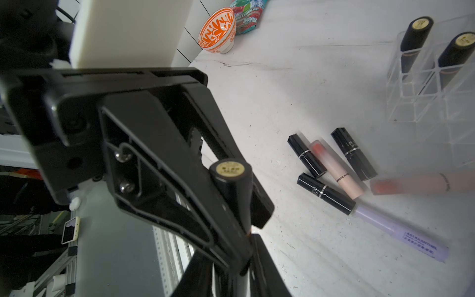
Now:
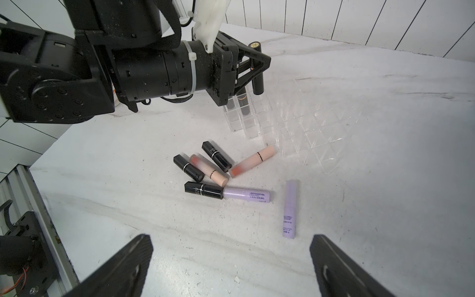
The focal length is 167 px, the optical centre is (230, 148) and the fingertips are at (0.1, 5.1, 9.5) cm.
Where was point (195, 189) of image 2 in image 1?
[313, 188]
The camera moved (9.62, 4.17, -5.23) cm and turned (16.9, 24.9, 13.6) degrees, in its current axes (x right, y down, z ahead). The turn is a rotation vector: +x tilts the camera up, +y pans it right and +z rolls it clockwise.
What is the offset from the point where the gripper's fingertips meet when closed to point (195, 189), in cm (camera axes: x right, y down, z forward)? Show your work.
In image 1: (313, 188)
Lens distortion: small
Corrected for the turn = (313, 188) rotated by (-16.9, -24.9, -13.6) degrees = (251, 224)
Shift in x = 251 − 195 = 56 px
Pixels from centre = 251 − 230 = 21 px
Depth = (focal length × move right − pixels from centre × move ahead) ÷ shift = (167 × 9.62 − 21 × (-5.23)) ÷ 56 = (1606.54 − (-109.83)) ÷ 56 = 1716.37 ÷ 56 = 30.6 cm
Right of the camera ≈ -6.5 cm
Down from the camera ≈ 7.0 cm
Offset = (right, down, depth) − fingertips = (-6.5, 7.0, 30.6) − (0.1, 5.1, 9.5) = (-6.6, 1.9, 21.1) cm
If I closed now, would that point be between the fingertips? no
